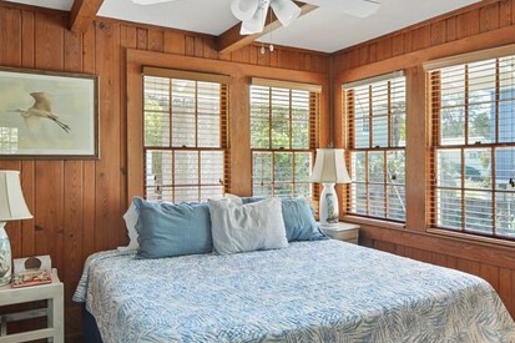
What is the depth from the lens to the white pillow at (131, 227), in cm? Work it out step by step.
Edges: (133, 199), (133, 249)
Actual size across the view ≈ 36.4 cm
Size in the image = 249 - 199 = 50 px
Focal length ≈ 430 px
Distance from the camera = focal length × actual size / size in the image = 430 × 36.4 / 50 = 313.0 cm
